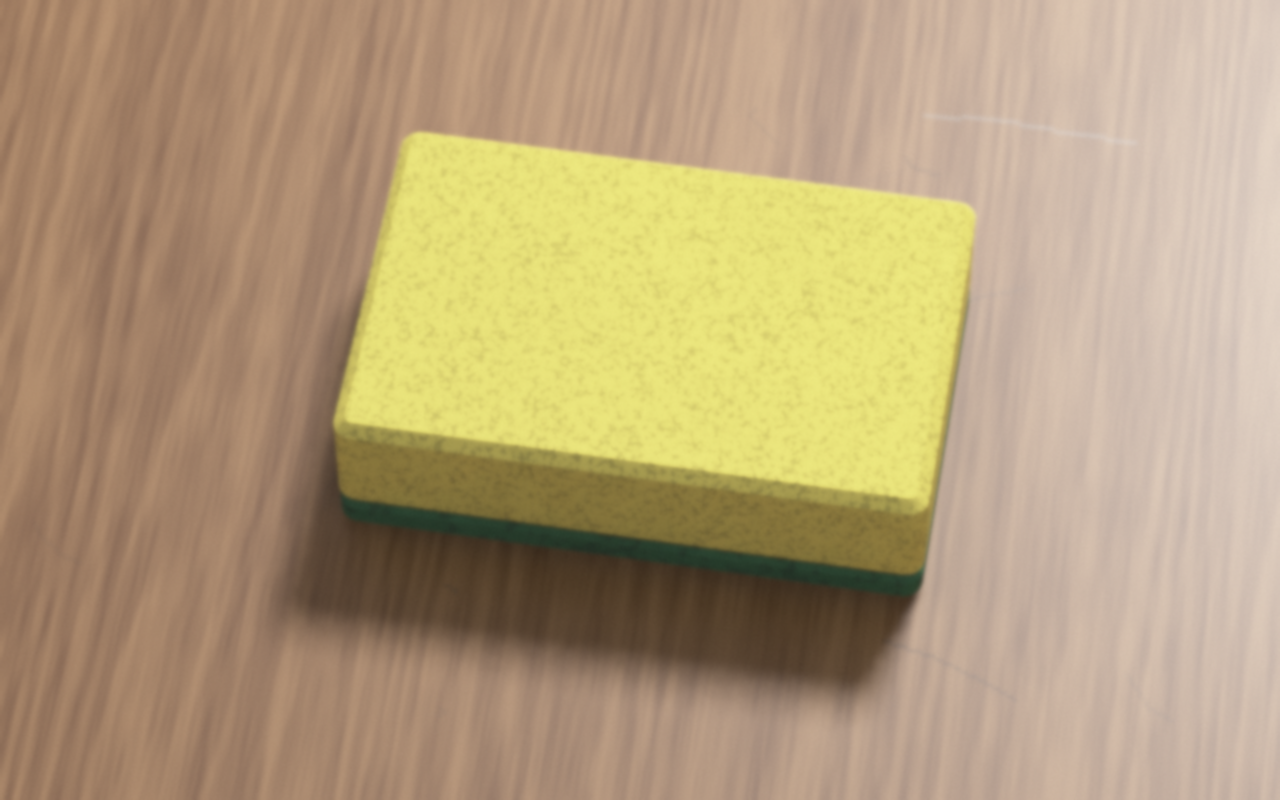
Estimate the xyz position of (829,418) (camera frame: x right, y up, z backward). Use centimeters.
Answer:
(3.2, -0.3, -90.3)

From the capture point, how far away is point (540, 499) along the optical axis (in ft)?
2.983

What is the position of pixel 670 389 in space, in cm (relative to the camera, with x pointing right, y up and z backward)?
(0.5, 0.2, -90.7)

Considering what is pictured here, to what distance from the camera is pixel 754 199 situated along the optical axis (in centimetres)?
93.0

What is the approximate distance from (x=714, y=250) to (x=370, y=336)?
62 mm

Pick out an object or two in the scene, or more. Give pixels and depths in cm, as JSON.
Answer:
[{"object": "sponge", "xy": [657, 363], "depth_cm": 91.0}]

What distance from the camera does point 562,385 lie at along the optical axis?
35.72 inches

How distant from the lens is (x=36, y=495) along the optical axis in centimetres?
92.9

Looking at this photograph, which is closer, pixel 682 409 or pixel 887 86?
pixel 682 409

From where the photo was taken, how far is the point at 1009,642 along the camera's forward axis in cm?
91.1

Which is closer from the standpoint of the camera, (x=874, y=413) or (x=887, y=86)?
(x=874, y=413)

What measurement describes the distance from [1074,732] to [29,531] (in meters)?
0.184

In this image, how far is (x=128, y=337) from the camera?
3.112ft

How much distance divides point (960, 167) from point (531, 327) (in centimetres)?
9.9

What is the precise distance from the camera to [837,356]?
0.910 metres

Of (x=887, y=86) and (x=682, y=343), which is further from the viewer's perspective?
(x=887, y=86)

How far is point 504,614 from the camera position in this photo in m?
0.915
